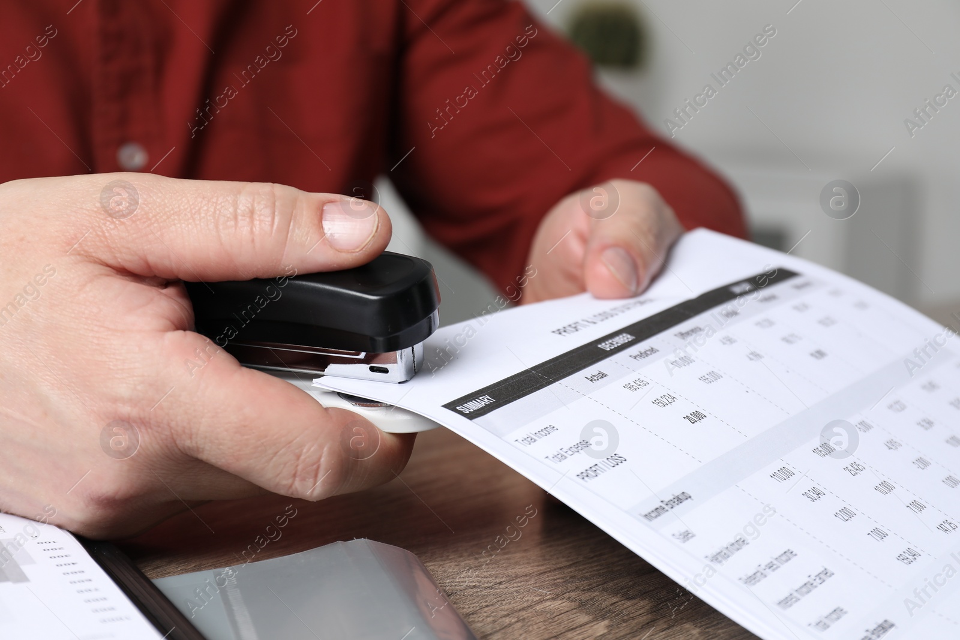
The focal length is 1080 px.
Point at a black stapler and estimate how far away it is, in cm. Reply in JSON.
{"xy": [330, 328], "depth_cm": 27.9}
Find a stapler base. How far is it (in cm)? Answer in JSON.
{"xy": [362, 406], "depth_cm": 28.3}
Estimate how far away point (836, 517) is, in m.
0.263
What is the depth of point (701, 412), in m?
0.286
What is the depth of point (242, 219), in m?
0.272
